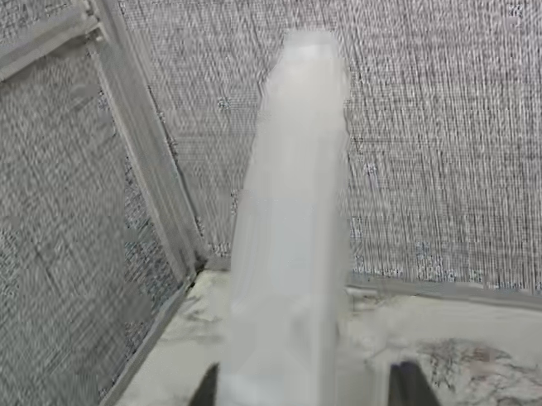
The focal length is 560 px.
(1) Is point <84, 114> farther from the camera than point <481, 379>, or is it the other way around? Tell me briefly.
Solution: Point <84, 114> is further away.
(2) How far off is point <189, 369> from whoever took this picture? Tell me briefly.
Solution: Roughly 71.8 cm from the viewpoint.
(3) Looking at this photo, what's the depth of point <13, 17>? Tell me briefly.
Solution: Estimated at 60.9 cm.
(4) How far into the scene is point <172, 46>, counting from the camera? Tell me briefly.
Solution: 69.5 cm, roughly.
